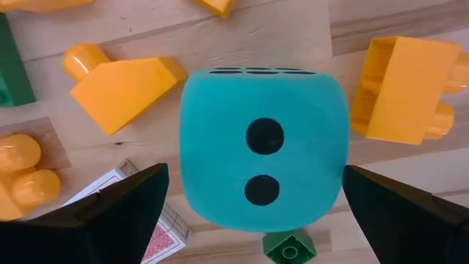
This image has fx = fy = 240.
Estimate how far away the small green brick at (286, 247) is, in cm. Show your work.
Actual size ≈ 4.3 cm
Opposite edges: (263, 251), (313, 244)
Size in the image = √((313 − 263)² + (251 − 244)²) = 50 px
Depth = focal length × actual size / size in the image = 240 × 4.3 / 50 = 20.6 cm
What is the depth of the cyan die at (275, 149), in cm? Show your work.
Actual size ≈ 7.8 cm
Opposite edges: (179, 149), (347, 149)
Size in the image = 347 − 179 = 168 px
Depth = focal length × actual size / size in the image = 240 × 7.8 / 168 = 11.1 cm
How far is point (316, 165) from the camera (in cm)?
11.1
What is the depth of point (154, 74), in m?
0.146
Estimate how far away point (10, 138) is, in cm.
17.9
